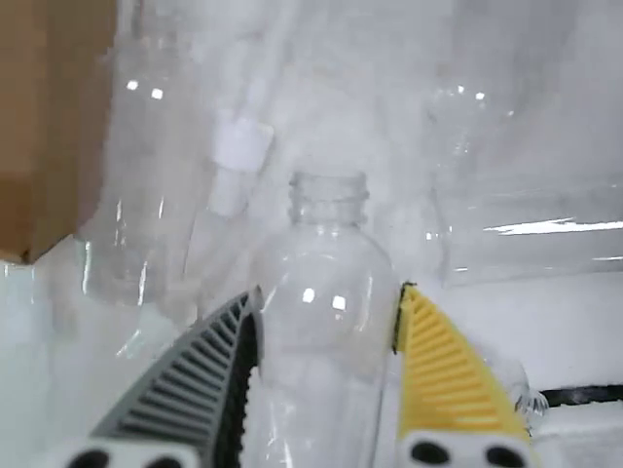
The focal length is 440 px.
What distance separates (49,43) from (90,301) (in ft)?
0.40

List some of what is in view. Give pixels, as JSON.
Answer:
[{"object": "open-necked clear bottle", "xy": [327, 245]}]

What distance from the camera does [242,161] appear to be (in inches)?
7.47

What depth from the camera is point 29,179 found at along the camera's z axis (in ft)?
0.57

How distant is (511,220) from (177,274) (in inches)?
6.21

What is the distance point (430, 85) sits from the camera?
17.6 cm

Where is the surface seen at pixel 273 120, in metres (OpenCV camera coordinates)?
(-0.016, -0.048, 0.183)

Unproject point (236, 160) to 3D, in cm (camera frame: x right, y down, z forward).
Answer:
(-3.3, -3.3, 19.0)

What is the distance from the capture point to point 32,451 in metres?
0.27

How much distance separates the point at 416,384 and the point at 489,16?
0.14 m

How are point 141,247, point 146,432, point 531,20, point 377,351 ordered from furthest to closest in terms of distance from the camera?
point 141,247 → point 531,20 → point 377,351 → point 146,432

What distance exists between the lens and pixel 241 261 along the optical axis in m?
0.21

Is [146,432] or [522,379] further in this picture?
[522,379]

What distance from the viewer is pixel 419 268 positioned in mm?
208

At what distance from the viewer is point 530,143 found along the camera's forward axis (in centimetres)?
18.4

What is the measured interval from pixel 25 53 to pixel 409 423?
16.9 cm

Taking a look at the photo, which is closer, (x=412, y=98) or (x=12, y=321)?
(x=412, y=98)

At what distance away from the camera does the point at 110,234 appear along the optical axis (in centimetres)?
20.8
